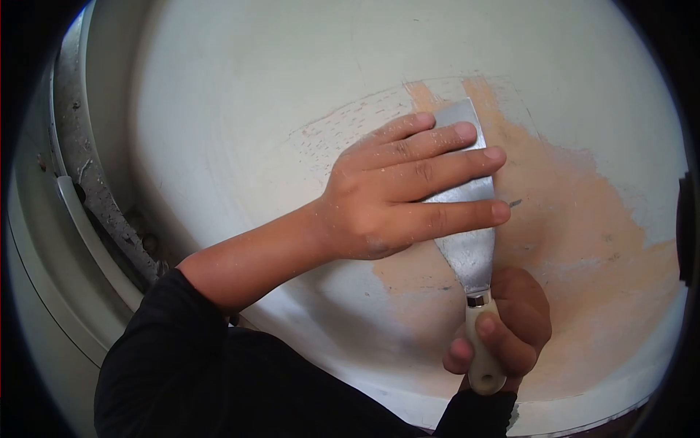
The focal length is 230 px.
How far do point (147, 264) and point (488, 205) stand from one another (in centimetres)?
158.8

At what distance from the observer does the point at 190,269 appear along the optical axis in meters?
0.206

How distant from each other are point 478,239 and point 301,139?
16.8 cm

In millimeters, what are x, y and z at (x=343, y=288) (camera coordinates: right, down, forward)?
(-12, 97, 354)

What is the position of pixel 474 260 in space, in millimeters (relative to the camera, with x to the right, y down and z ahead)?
(77, 20, 126)

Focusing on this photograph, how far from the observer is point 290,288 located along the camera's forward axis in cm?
45.3

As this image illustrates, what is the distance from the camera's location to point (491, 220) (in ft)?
0.358

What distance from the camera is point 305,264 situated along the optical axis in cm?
20.0

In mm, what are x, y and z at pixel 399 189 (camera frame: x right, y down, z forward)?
(28, -22, 125)

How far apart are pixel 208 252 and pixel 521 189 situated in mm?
310

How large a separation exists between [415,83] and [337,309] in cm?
40.4

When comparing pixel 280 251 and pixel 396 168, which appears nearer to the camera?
pixel 396 168

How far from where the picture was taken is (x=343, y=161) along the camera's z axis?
149mm

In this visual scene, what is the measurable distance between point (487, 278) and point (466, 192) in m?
0.056

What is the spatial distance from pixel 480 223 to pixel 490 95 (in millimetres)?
84

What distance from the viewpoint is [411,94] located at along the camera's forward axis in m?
0.128

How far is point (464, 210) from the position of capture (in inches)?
4.51

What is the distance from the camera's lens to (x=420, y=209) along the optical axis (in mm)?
123

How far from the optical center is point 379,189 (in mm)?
128
